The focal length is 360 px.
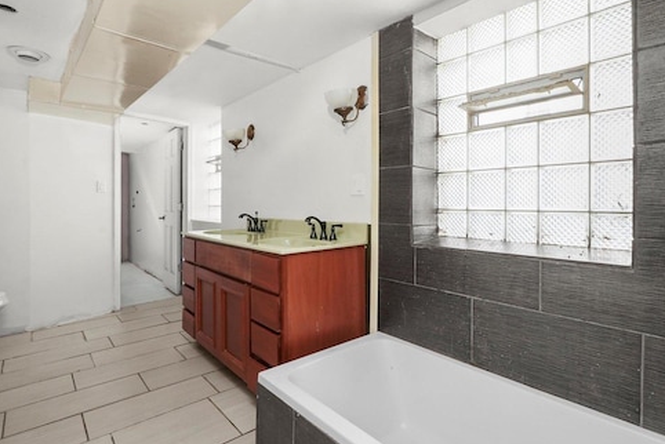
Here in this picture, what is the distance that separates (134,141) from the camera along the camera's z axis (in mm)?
5772

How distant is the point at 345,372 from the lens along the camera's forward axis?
180 cm

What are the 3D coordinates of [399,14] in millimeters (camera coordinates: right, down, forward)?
(379, -1153, 1954)

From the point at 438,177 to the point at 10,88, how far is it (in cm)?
375

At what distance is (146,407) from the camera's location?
7.13ft

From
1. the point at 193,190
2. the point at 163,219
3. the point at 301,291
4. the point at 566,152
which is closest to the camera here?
the point at 566,152

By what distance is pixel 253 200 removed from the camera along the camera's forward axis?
11.2ft

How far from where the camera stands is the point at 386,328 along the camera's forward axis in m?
2.13

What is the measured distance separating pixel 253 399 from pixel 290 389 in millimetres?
957

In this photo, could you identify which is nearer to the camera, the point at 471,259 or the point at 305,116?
the point at 471,259

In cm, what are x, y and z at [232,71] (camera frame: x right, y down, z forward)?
(-75, -117, 285)

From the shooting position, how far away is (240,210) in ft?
11.9

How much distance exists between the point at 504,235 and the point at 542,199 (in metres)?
0.27

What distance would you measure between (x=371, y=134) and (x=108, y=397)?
221 centimetres

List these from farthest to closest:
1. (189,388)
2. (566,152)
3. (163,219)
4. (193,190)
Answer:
1. (163,219)
2. (193,190)
3. (189,388)
4. (566,152)

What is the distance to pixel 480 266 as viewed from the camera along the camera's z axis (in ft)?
5.36

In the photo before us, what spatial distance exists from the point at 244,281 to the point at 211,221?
7.23 ft

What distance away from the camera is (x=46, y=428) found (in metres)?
2.02

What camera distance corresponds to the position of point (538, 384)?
144cm

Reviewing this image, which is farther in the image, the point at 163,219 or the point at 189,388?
the point at 163,219

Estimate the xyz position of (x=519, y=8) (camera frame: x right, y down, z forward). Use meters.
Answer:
(0.94, -1.07, 1.70)

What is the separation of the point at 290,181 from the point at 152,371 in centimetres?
163

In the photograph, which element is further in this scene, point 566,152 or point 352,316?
point 352,316
